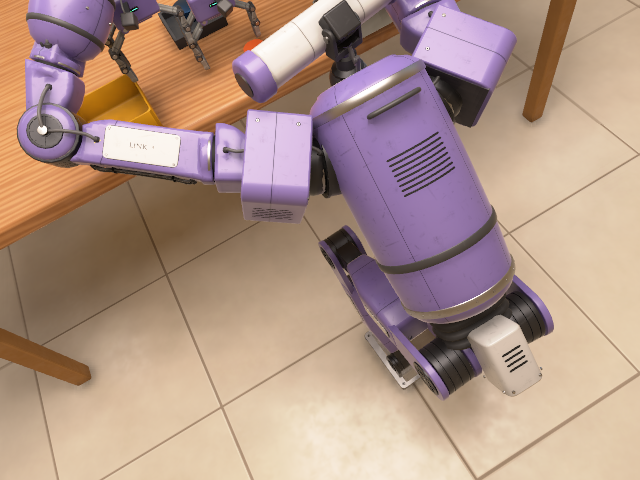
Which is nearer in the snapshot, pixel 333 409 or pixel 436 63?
pixel 436 63

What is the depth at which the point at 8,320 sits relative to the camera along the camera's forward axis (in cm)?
184.8

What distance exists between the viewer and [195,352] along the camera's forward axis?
164.7 centimetres

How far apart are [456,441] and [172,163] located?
1090mm

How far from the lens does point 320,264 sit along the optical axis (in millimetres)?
1721

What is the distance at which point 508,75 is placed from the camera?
6.491 feet

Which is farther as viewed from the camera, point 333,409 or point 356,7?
point 333,409

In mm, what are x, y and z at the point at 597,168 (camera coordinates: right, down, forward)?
(968, -249, 1704)

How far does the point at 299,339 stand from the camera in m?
1.602

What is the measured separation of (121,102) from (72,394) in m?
1.064

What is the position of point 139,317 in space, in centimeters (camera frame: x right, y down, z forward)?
(-64.7, 27.8, 175.1)

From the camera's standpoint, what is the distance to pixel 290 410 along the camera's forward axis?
4.913ft

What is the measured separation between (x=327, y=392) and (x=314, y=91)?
128.5 centimetres

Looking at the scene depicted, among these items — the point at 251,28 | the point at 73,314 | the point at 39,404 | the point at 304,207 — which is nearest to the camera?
the point at 304,207

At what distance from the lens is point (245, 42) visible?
3.803 feet

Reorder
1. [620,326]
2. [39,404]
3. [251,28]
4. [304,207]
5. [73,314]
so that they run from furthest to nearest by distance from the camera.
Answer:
[73,314] > [39,404] > [620,326] > [251,28] > [304,207]

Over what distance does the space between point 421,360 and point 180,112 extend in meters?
0.734

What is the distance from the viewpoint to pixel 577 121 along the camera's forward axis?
181.2 centimetres

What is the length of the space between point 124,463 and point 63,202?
2.971ft

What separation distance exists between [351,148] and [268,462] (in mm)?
1061

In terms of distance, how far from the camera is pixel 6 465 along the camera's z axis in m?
1.578

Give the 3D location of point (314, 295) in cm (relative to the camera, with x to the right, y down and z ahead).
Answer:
(-1.9, 18.9, 166.8)

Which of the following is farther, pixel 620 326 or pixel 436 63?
pixel 620 326
